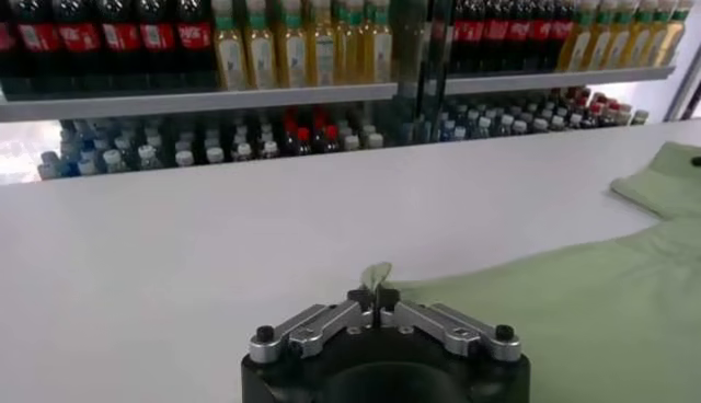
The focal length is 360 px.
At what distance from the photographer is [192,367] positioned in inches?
7.57

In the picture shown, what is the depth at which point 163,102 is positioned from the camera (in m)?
0.790

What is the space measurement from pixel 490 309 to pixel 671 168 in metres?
0.338

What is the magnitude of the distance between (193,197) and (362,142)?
0.751 metres

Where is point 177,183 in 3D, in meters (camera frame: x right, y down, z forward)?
(-0.166, -0.023, 0.347)

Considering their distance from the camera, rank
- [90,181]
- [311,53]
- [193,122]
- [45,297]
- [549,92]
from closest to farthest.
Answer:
[45,297], [90,181], [311,53], [193,122], [549,92]

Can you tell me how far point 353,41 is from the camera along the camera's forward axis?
86.5 cm

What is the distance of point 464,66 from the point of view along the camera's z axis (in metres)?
0.986

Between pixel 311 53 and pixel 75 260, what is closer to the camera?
pixel 75 260

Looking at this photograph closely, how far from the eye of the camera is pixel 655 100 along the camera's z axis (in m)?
1.871

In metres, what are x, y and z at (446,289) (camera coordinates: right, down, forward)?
(0.065, 0.056, 0.244)

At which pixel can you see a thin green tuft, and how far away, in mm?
(375, 276), 248 mm

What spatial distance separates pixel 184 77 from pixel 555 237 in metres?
0.810

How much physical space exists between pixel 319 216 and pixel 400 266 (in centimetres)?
8.6

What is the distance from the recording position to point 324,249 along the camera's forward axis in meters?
0.275

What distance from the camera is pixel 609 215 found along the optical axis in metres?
0.325

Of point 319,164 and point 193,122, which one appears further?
point 193,122

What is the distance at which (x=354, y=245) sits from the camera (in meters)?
0.279
